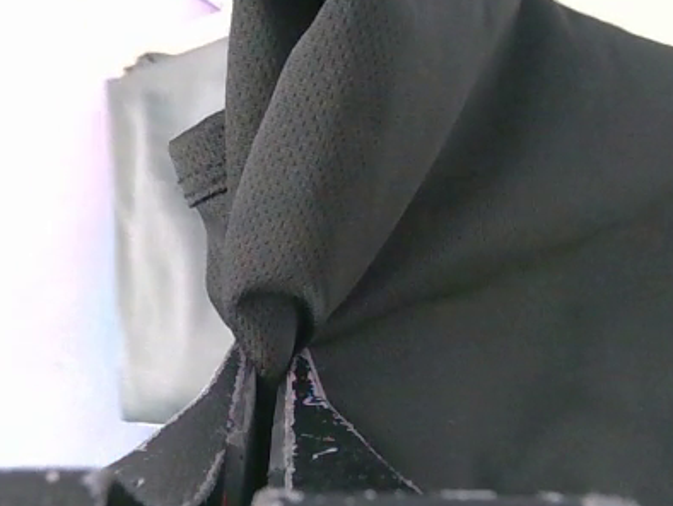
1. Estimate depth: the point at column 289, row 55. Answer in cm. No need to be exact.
about 12 cm
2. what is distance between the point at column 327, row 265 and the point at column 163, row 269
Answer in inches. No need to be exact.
about 9 in
